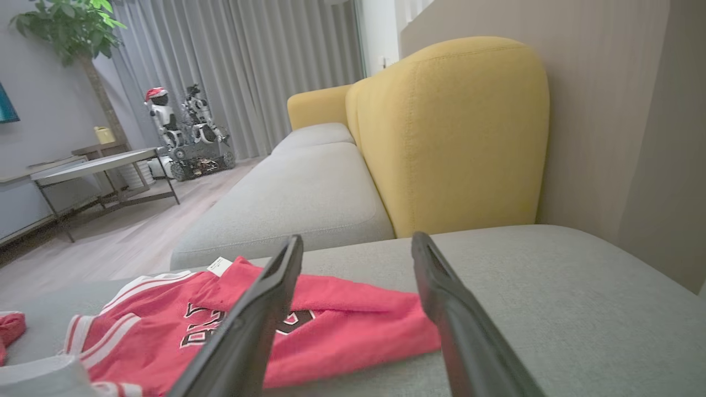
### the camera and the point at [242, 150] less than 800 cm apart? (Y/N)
Y

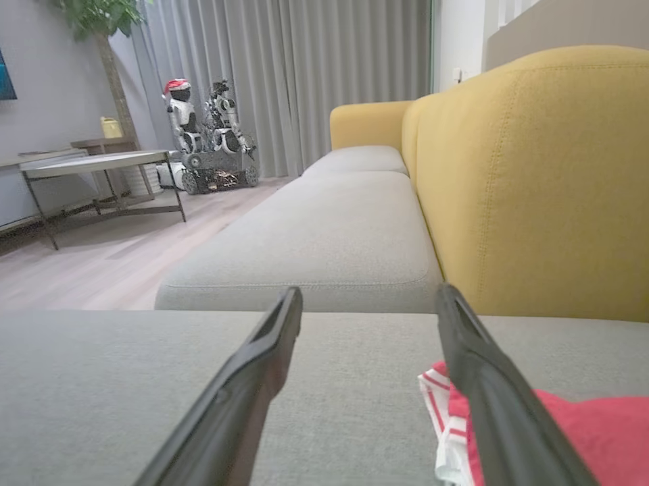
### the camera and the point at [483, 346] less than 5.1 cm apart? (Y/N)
N

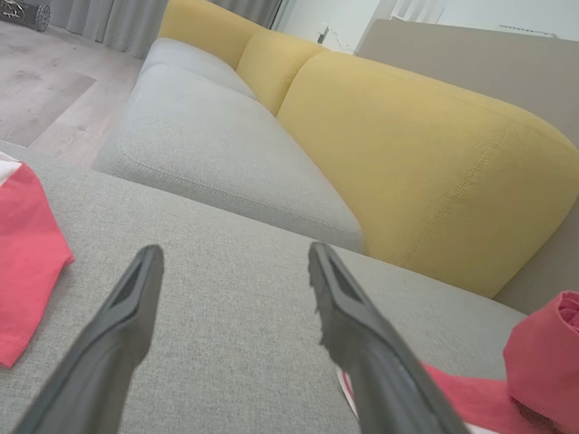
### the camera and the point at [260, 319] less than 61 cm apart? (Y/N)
Y

